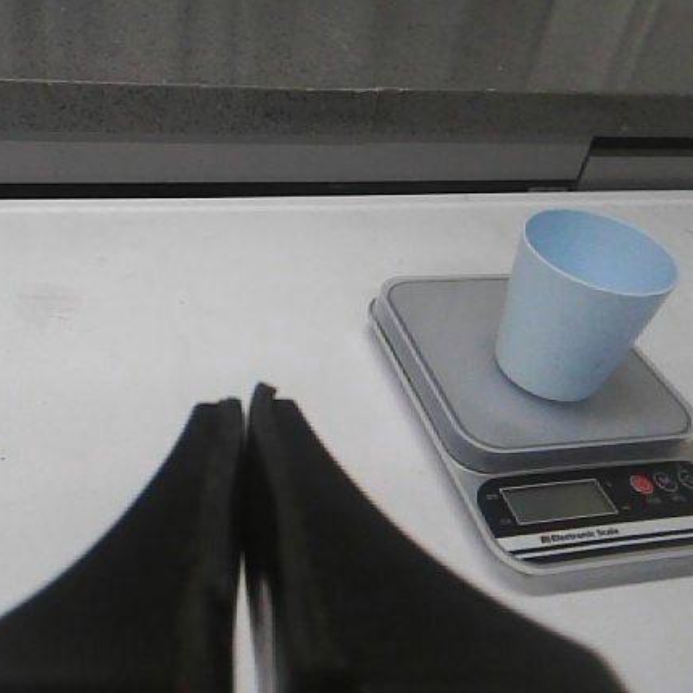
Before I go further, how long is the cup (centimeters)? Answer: Around 10.2 cm
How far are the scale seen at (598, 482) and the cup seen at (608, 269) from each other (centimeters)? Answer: Around 11.3 cm
